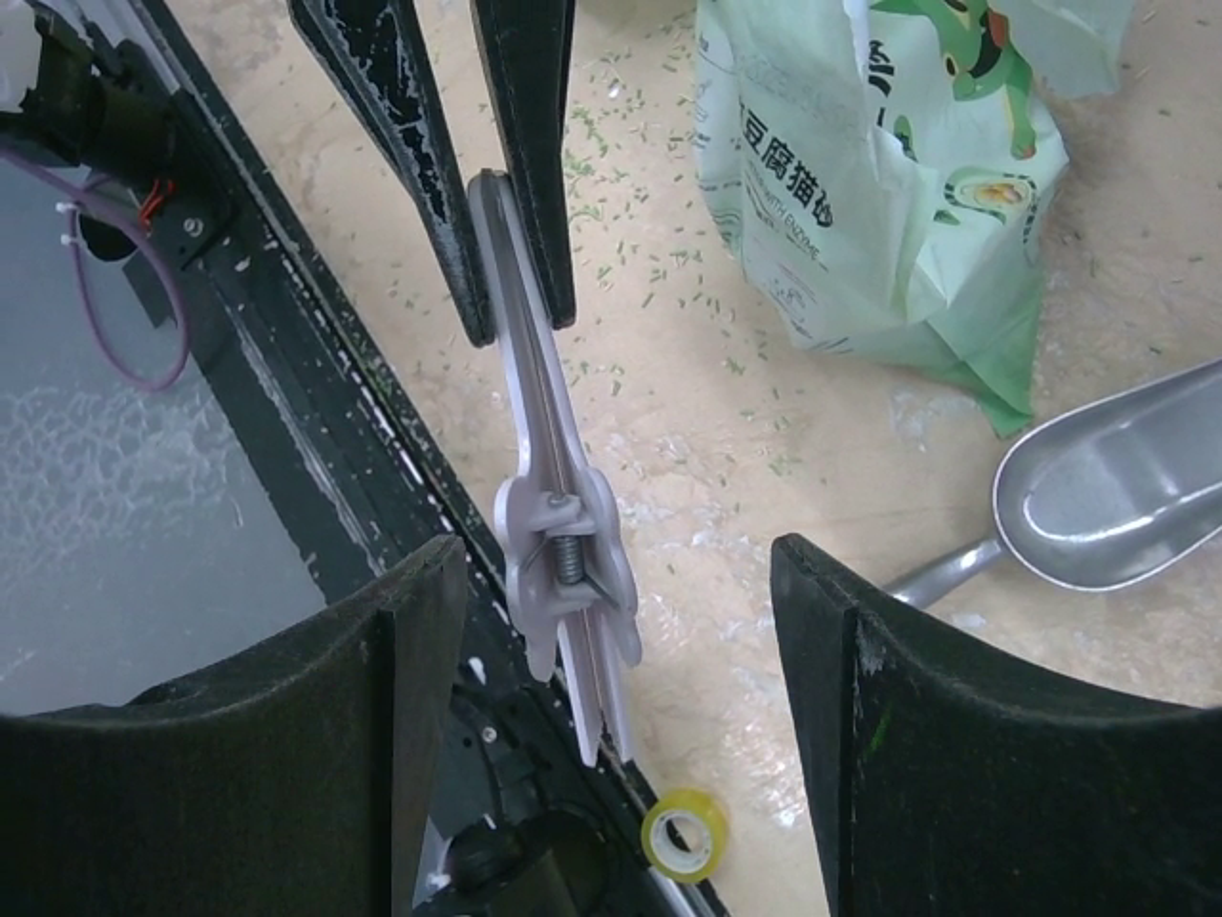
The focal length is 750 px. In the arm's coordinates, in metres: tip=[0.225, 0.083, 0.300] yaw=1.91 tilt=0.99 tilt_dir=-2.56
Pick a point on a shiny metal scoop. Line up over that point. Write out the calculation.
Shiny metal scoop: at (1110, 491)
Where the gripper would land: (622, 547)
Error right in the picture ~ 0.152 m
Error up in the picture ~ 0.014 m
Picture right, in the arm's axes = (cos(yaw), sin(yaw)) = (cos(1.91), sin(1.91)) = (-0.333, 0.943)
Picture up, in the arm's axes = (-sin(yaw), cos(yaw)) = (-0.943, -0.333)
Move = error right * picture right + error up * picture up = 0.152 * (-0.333, 0.943) + 0.014 * (-0.943, -0.333) = (-0.064, 0.139) m
New position = tip + move = (0.225, 0.083) + (-0.064, 0.139) = (0.161, 0.222) m
Length of the move = sqrt((-0.064)**2 + 0.139**2) = 0.153 m
Lined up to begin with (within 0.02 m)? 0.153 >= 0.02, so no
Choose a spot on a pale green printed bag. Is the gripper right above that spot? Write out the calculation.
Pale green printed bag: at (881, 153)
Where the gripper would land: (622, 547)
Error right in the picture ~ 0.051 m
Error up in the picture ~ 0.102 m
Picture right, in the arm's axes = (cos(yaw), sin(yaw)) = (cos(1.91), sin(1.91)) = (-0.333, 0.943)
Picture up, in the arm's axes = (-sin(yaw), cos(yaw)) = (-0.943, -0.333)
Move = error right * picture right + error up * picture up = 0.051 * (-0.333, 0.943) + 0.102 * (-0.943, -0.333) = (-0.113, 0.014) m
New position = tip + move = (0.225, 0.083) + (-0.113, 0.014) = (0.112, 0.097) m
Length of the move = sqrt((-0.113)**2 + 0.014**2) = 0.114 m
Lined up (within 0.02 m)? 0.114 >= 0.02, so no
